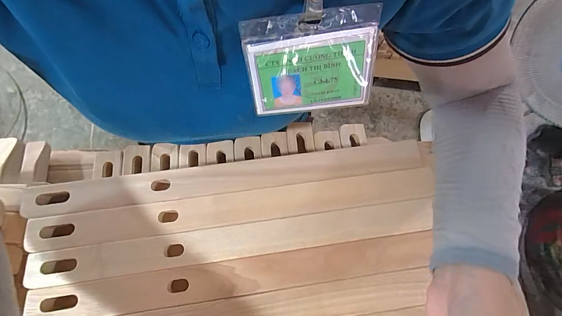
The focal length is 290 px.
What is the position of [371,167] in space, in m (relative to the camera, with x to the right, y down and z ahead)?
(0.098, 0.011, 0.316)

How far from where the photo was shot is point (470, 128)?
0.883ft

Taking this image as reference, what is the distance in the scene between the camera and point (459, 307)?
189 millimetres

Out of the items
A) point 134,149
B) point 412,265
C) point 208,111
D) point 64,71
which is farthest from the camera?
point 134,149

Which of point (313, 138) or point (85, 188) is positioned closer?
point (85, 188)

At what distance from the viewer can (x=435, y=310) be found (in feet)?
0.684

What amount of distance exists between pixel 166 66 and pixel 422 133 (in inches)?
55.01

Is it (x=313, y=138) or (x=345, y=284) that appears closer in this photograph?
(x=345, y=284)

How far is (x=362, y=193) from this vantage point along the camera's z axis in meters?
0.310

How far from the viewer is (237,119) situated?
262 millimetres

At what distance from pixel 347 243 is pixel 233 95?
185 millimetres

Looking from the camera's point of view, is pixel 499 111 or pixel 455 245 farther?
pixel 499 111

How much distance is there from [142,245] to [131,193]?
56mm

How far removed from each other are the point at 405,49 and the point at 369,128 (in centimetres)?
121.7

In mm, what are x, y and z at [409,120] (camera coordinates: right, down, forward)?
(623, -185, 1411)

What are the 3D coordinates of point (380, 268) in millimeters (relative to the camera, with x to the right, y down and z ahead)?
(99, 111, 290)

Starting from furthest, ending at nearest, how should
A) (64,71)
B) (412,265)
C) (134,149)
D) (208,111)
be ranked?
1. (134,149)
2. (412,265)
3. (208,111)
4. (64,71)

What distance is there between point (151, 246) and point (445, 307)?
0.851 feet

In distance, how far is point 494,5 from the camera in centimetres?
21.5

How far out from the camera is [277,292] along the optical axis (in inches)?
11.05

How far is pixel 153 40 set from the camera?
0.685 feet

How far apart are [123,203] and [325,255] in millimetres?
216

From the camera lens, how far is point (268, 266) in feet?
0.942
